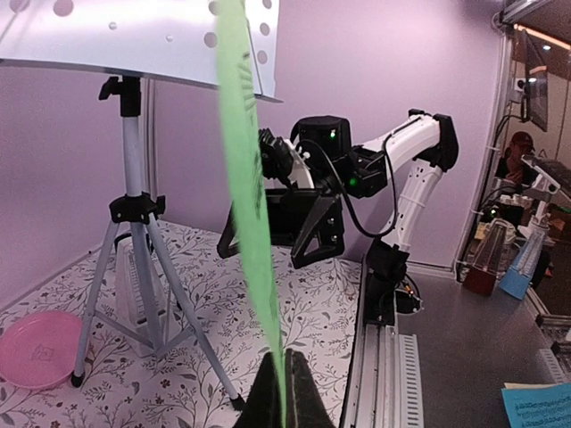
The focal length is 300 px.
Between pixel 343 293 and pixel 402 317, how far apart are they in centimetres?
15.3

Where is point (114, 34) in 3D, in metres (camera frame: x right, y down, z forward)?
(-0.155, -0.162, 0.218)

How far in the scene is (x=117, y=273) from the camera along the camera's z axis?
1.438 feet

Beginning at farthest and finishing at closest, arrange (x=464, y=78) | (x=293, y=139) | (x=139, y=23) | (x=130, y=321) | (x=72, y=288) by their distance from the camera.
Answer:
(x=464, y=78) > (x=72, y=288) > (x=130, y=321) > (x=293, y=139) > (x=139, y=23)

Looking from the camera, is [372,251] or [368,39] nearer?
[372,251]

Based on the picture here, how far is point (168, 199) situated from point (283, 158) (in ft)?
2.662

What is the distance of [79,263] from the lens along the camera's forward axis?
2.214ft

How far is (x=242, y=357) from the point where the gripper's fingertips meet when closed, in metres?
0.451

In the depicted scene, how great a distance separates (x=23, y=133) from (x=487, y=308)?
3.916 feet

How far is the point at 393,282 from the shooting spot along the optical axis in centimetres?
61.2

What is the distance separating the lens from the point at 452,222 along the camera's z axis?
77.8 cm

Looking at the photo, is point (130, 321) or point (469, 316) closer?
point (130, 321)

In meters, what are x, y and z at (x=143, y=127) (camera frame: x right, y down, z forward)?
(-0.462, -0.274, 0.910)

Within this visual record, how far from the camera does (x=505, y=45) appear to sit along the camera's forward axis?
0.563 m

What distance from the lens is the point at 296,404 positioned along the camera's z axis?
0.208 feet

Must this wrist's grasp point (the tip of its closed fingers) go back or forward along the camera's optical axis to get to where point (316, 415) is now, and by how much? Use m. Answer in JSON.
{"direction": "back", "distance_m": 0.035}

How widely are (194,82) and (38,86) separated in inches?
20.22

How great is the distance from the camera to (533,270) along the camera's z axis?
653mm

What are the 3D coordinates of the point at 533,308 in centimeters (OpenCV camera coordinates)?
(70.4, 27.7, 62.4)

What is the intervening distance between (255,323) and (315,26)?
74.2cm

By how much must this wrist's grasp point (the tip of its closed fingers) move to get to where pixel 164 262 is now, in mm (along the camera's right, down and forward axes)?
(-142, 11, 248)

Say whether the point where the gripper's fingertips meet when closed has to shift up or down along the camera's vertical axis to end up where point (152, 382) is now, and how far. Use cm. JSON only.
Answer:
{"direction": "down", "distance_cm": 22.6}

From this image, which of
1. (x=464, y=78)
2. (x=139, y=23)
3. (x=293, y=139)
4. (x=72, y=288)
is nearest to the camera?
(x=139, y=23)

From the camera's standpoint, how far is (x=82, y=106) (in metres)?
0.645

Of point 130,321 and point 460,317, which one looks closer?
point 130,321

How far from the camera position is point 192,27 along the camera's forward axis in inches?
11.14

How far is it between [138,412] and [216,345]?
19.3 cm
